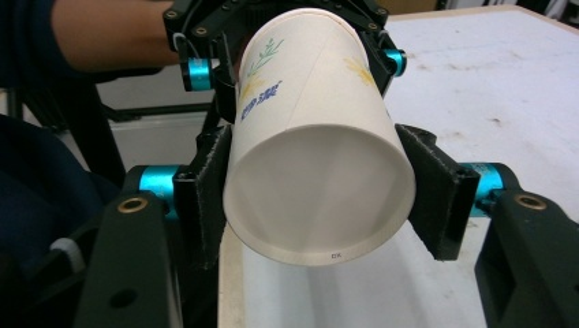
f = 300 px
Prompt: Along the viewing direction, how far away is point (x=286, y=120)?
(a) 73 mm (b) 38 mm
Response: a

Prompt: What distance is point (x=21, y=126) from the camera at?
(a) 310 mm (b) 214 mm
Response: a

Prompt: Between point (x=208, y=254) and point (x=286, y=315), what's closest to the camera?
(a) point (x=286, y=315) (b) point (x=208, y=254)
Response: b

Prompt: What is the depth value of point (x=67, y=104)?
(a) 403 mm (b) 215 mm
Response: a

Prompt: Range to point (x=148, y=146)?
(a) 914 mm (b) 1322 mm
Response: b

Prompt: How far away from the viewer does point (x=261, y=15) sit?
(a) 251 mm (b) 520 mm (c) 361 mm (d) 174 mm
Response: d

